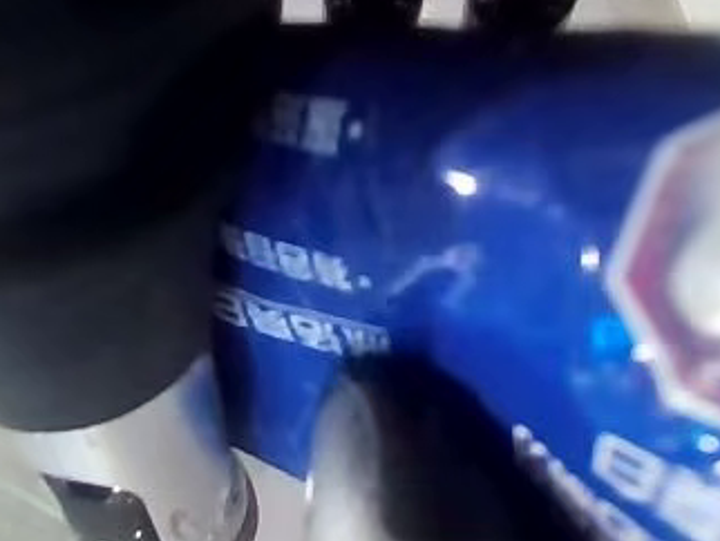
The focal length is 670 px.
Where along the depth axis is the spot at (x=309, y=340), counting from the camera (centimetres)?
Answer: 8.4 centimeters
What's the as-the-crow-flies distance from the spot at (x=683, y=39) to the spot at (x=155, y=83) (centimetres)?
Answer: 4.7 centimeters
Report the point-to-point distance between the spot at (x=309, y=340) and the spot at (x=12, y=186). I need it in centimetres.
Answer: 4.0 centimeters
